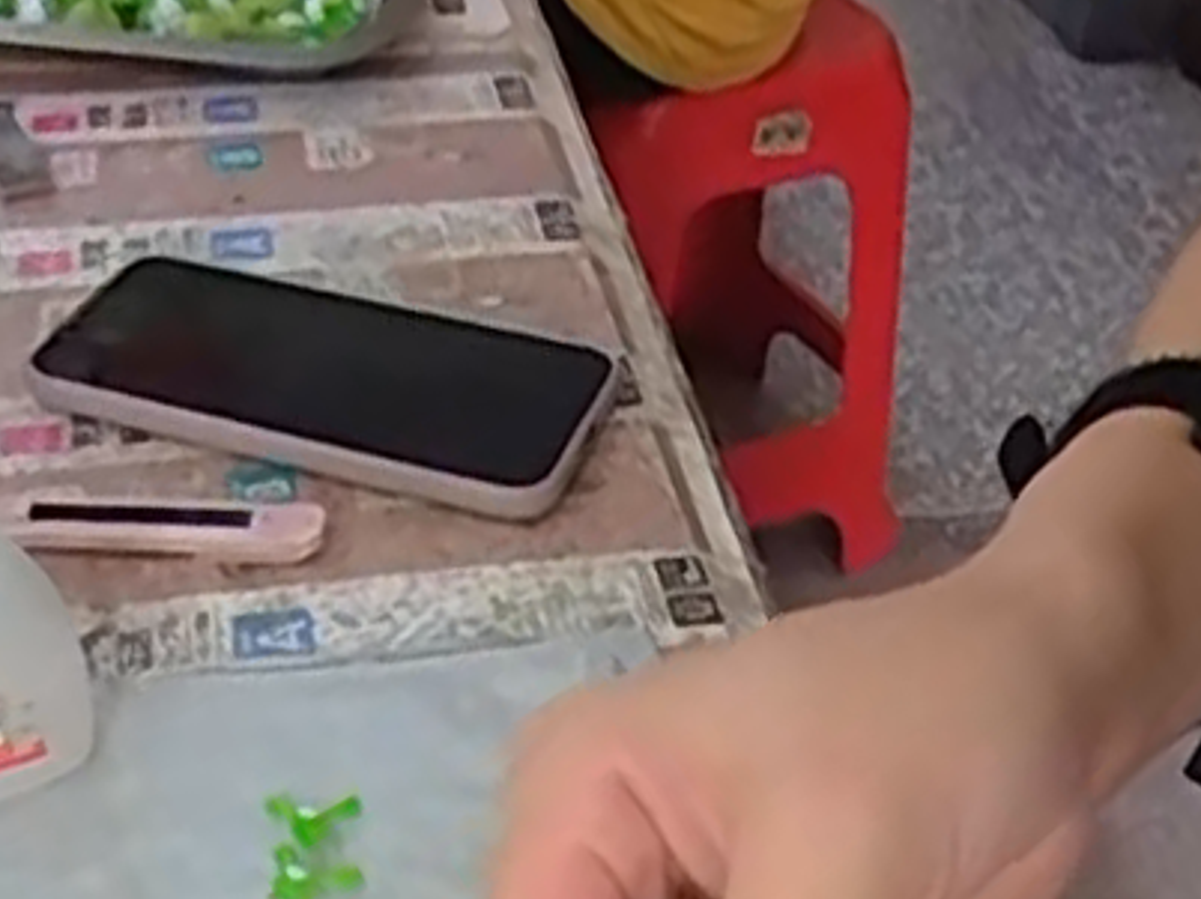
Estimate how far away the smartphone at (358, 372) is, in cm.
49.5
